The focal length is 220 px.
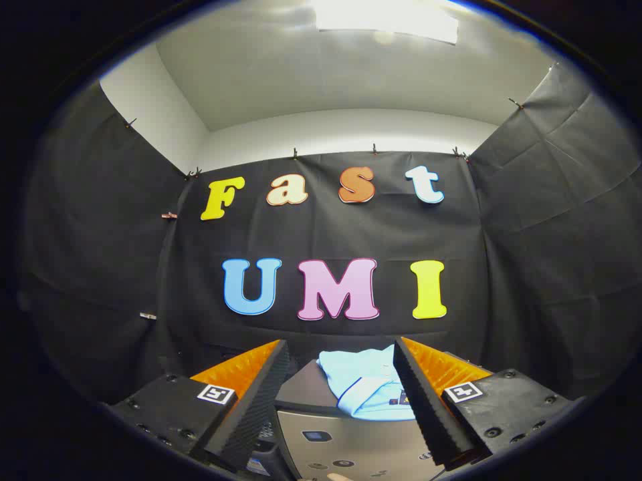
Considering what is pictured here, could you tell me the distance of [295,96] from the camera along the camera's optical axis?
1.949 meters

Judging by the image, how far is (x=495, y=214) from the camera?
823mm

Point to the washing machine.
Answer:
(304, 395)

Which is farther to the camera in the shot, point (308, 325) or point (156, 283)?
point (156, 283)

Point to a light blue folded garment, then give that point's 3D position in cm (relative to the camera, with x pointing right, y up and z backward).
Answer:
[363, 391], at (6.2, -28.0, -26.9)

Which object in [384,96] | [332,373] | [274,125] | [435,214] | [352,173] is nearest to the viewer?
[332,373]

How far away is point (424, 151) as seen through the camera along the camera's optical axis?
1.169m

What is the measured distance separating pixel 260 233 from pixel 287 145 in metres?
1.399

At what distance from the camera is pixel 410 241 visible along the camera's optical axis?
0.967 metres

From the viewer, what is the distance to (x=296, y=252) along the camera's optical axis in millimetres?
1039

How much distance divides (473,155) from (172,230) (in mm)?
1995

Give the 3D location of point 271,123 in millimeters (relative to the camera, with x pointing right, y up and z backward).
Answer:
(-629, 1617, -2258)

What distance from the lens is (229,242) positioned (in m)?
1.131

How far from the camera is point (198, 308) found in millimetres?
1002

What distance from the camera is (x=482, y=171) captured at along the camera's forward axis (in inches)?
36.48

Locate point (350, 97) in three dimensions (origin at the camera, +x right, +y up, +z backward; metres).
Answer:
(0.283, 1.877, -1.975)

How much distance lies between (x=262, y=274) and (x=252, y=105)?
7.634ft

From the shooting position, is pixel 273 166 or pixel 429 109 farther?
pixel 429 109

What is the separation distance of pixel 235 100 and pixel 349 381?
2.875m

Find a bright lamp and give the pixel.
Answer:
(386,17)
